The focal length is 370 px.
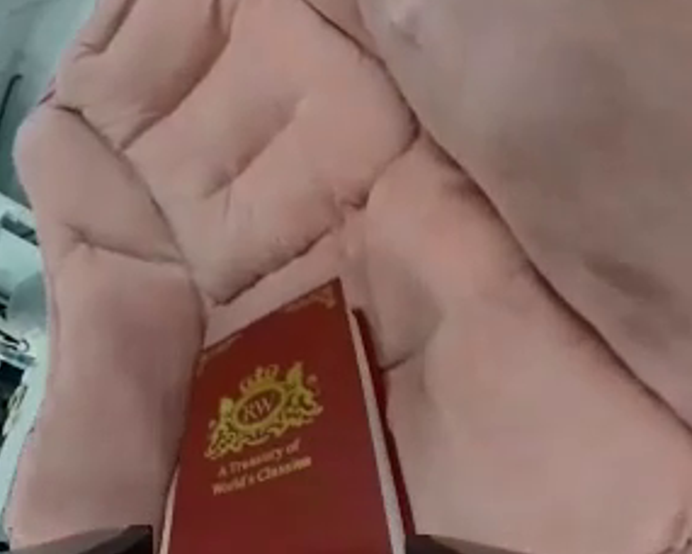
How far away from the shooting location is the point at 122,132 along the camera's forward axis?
48.5cm

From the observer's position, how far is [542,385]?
0.159 m

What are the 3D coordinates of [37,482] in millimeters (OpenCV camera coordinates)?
(-281, 182, 227)

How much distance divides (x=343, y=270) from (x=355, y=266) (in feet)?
0.060

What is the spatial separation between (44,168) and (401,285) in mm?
562

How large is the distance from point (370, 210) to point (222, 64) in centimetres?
28.7

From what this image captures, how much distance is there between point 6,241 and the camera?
4.135ft

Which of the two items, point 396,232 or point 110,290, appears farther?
point 110,290

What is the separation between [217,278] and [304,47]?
12.02 inches

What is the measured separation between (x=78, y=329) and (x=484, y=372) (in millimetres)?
421

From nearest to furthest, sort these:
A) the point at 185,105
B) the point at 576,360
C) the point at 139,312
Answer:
the point at 576,360 < the point at 139,312 < the point at 185,105

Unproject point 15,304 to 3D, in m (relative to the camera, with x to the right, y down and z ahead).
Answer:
(-1.205, 0.051, 1.019)

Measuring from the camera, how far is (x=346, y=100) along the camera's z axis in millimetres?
394

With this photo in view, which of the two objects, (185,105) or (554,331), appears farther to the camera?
(185,105)

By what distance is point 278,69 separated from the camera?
1.373 ft

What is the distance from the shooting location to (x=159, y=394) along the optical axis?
344 mm

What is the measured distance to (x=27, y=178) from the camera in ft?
1.506

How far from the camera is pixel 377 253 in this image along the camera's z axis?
0.342m

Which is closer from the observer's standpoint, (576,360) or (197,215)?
(576,360)

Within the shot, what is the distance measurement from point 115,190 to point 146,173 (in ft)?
0.177

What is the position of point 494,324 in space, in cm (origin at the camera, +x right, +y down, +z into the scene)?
(8.2, 2.4, 20.1)

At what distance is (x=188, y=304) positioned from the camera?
1.513 ft

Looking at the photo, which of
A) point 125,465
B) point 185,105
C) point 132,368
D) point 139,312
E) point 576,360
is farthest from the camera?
point 185,105
